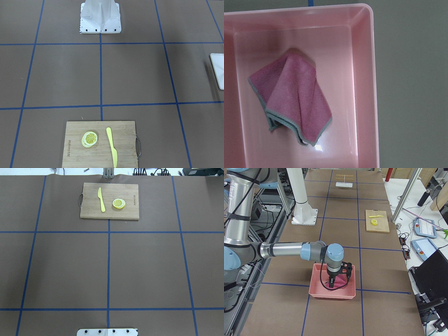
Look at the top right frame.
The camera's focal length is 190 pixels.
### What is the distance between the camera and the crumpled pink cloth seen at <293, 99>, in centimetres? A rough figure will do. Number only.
31

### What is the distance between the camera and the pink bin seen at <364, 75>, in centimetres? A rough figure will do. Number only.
30

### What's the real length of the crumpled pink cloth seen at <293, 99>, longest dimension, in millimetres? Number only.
175

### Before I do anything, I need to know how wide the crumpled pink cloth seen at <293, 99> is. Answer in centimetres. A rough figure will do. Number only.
11

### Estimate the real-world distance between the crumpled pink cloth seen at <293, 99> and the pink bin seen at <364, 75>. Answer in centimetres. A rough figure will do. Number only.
12

